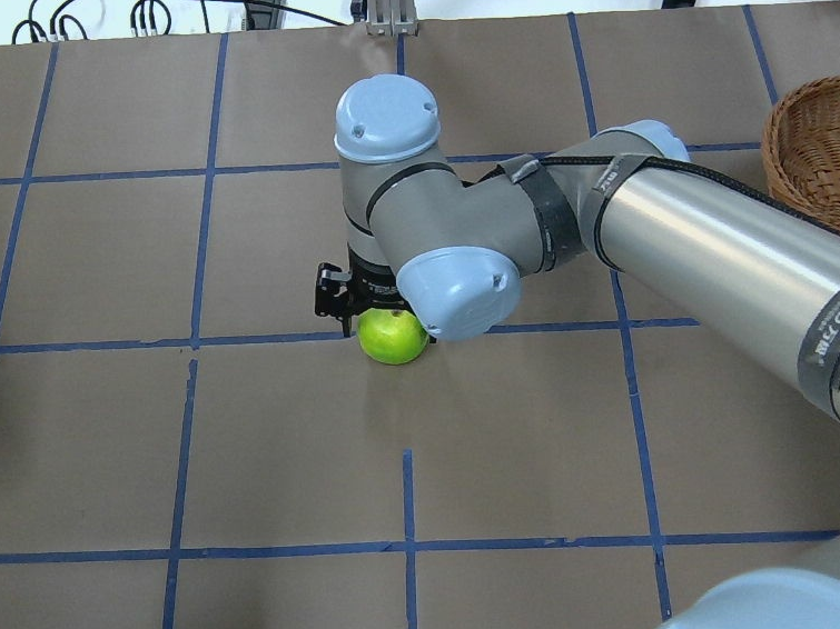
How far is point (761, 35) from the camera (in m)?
1.04
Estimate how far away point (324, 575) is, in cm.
77.6
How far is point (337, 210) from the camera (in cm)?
95.5
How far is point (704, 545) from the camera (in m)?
0.77
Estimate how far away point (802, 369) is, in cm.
36.7
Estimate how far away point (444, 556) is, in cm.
77.8
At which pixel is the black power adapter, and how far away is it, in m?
(259, 16), 1.167 m
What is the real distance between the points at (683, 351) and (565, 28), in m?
0.49
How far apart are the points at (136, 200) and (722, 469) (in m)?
0.76
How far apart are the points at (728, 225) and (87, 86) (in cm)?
92.2
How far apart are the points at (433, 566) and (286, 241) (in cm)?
42.2
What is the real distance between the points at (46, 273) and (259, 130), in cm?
32.3
